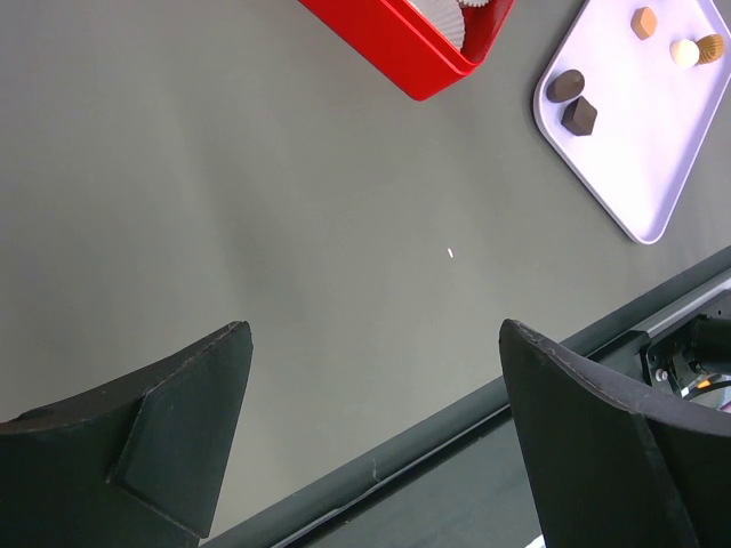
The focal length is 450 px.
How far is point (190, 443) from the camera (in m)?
0.101
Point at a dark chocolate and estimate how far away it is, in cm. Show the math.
Pixel: (579, 114)
Opposite edges: (569, 130), (593, 106)
Span in the image = √((593 - 569)² + (130 - 106)²) = 34 px
True span ≈ 3.0 cm
Distance = focal length · true span / span in the image = 450 · 3.0 / 34 = 39.7 cm
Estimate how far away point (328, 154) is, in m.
0.312
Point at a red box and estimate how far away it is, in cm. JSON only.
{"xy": [390, 33], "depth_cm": 28.9}
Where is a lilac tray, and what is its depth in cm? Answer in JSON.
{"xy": [656, 107], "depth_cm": 48.4}
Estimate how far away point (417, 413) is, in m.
0.350
